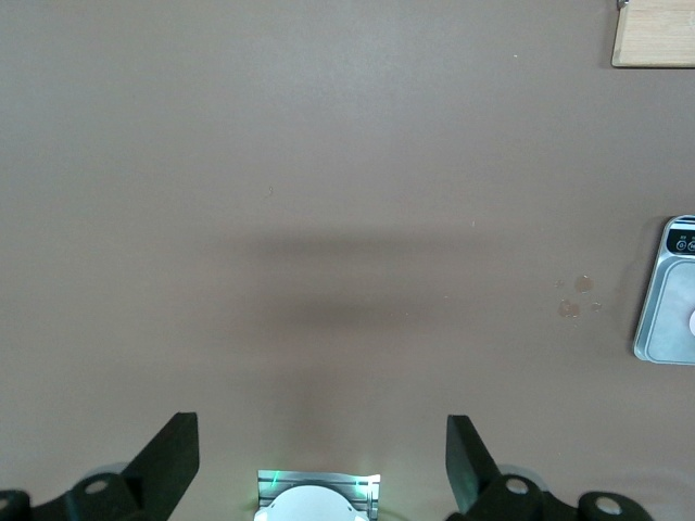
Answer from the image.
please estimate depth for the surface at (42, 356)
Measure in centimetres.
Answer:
Its depth is about 61.9 centimetres.
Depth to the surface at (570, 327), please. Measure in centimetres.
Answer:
It's 58.5 centimetres away.
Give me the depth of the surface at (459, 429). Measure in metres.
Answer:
It's 0.137 metres away.
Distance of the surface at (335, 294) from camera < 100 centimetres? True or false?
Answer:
True
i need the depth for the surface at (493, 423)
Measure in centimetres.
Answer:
Its depth is about 63.4 centimetres.
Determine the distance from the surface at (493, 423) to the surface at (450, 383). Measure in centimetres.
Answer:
Straight line: 9.9 centimetres.
